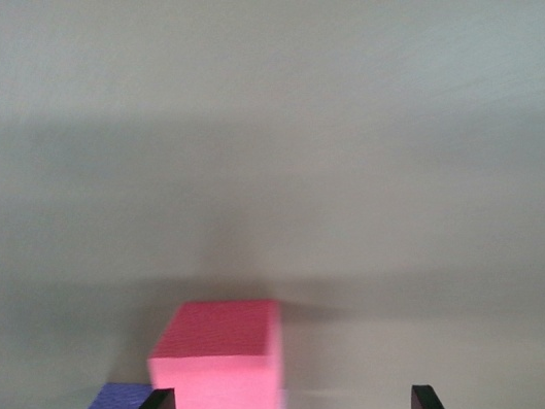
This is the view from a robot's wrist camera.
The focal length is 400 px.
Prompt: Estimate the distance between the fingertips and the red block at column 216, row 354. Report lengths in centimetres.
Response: 5.3cm

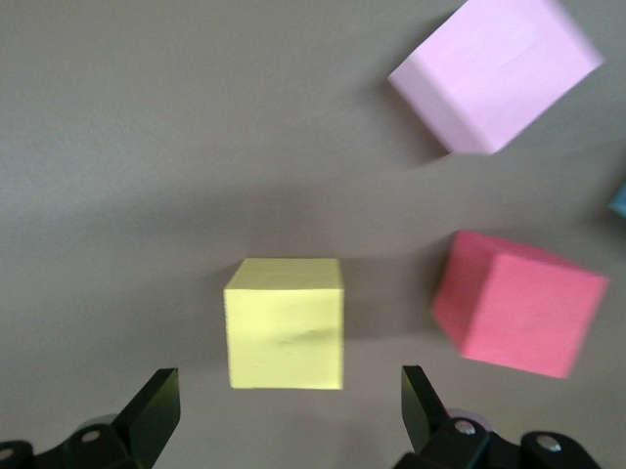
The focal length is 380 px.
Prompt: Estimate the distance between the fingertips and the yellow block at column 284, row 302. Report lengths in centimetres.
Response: 4.5cm

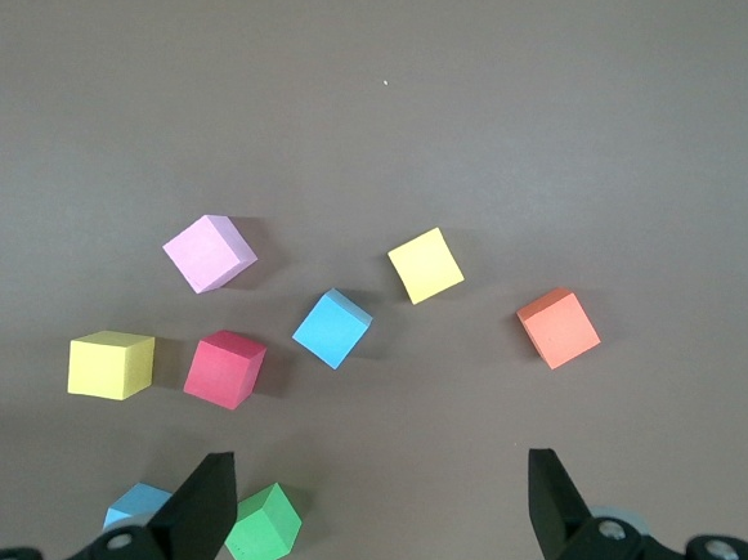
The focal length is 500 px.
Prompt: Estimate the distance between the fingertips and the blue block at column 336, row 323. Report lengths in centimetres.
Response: 37.6cm

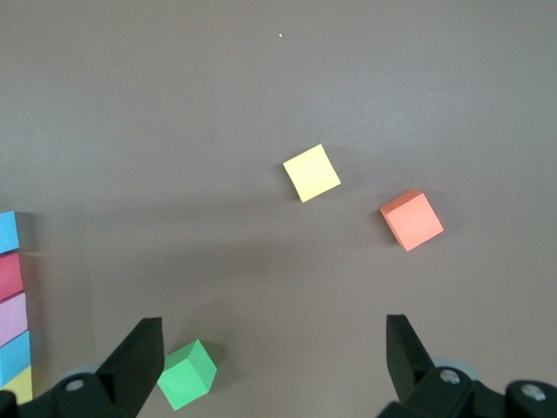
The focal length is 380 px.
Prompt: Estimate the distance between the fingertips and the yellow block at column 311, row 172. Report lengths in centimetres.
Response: 37.2cm

